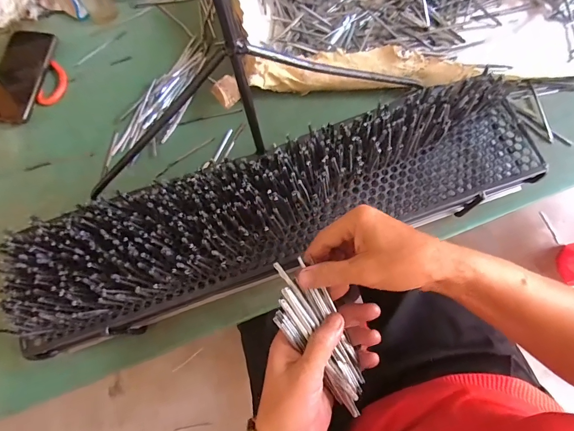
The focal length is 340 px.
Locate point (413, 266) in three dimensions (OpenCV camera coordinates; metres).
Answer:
(0.096, 0.038, 0.248)

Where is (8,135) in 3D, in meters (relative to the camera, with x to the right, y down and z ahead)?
(-0.424, -0.122, 0.542)

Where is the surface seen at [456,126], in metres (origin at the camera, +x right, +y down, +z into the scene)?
(0.204, -0.107, 0.392)

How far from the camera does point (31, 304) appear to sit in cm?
33.8

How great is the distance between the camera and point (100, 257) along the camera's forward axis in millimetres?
344

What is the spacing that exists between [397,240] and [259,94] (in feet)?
1.17

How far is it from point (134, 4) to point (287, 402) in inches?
26.64

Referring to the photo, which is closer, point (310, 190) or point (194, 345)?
point (310, 190)

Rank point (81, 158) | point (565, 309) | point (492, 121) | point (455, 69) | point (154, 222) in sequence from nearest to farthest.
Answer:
point (565, 309) → point (154, 222) → point (492, 121) → point (455, 69) → point (81, 158)

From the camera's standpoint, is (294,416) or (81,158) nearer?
(294,416)

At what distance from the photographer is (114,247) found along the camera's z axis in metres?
0.34

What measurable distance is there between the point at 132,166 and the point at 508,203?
1.776 ft

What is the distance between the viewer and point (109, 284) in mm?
338

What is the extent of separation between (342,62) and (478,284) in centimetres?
37.4

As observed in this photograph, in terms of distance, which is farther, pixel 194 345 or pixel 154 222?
pixel 194 345

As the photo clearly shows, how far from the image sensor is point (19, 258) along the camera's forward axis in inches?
13.96

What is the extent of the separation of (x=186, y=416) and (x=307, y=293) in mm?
912

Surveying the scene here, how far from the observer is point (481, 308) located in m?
0.27

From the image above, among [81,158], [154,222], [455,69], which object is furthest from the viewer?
[81,158]

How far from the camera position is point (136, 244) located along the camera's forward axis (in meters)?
0.34

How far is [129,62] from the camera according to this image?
1.948ft

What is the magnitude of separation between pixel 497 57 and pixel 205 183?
0.49m

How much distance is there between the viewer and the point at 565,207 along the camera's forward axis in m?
1.02
